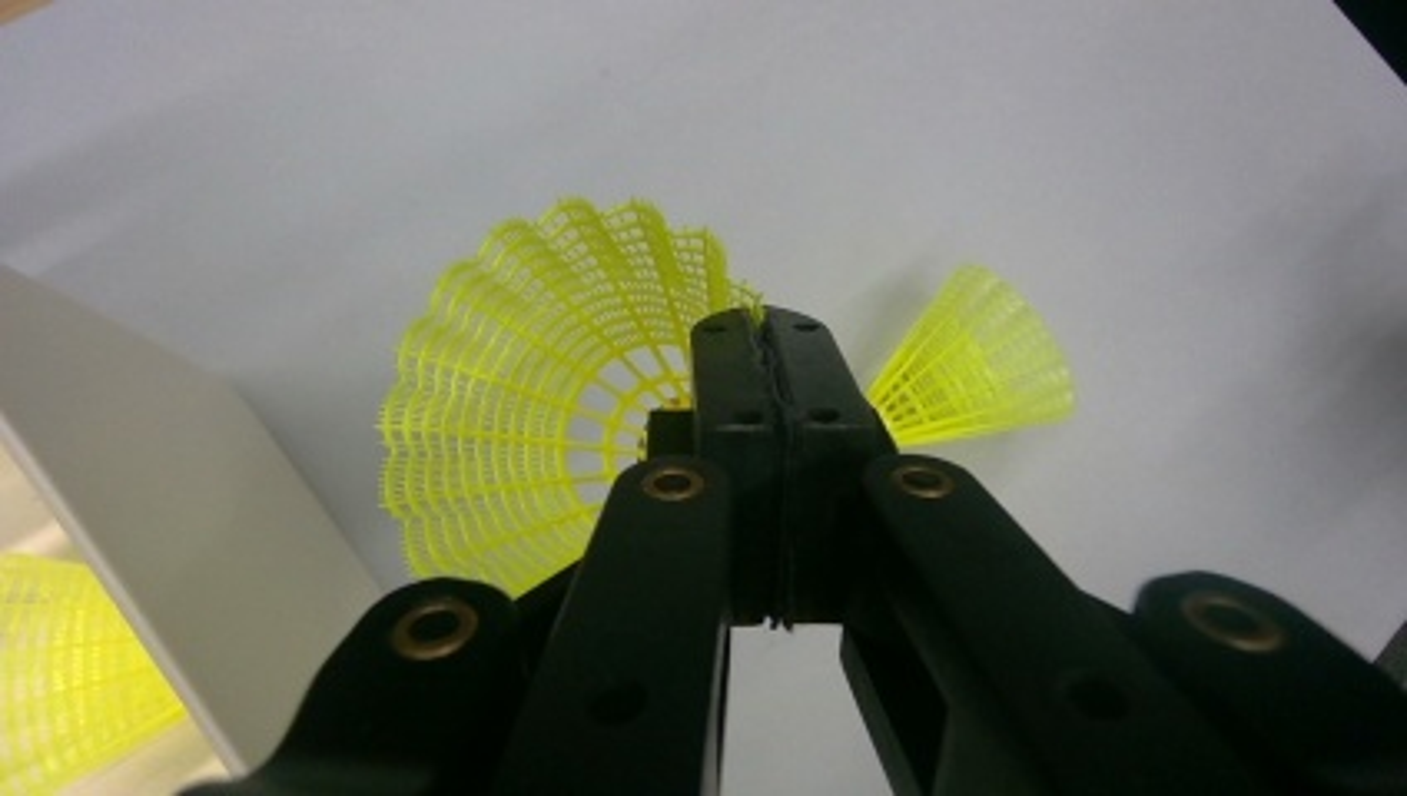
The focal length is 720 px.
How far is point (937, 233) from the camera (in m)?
0.30
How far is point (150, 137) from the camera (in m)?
0.24
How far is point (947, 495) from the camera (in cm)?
7.8
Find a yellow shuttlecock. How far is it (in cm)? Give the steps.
Pixel: (973, 376)
Endpoints: (912, 443), (1036, 318)
Size in pixels = √((1036 − 912)² + (443 − 318)²) = 176 px
Physical size ≈ 5.7 cm
Distance from the camera = focal length × physical size / size in pixels = 720 × 5.7 / 176 = 23.3 cm
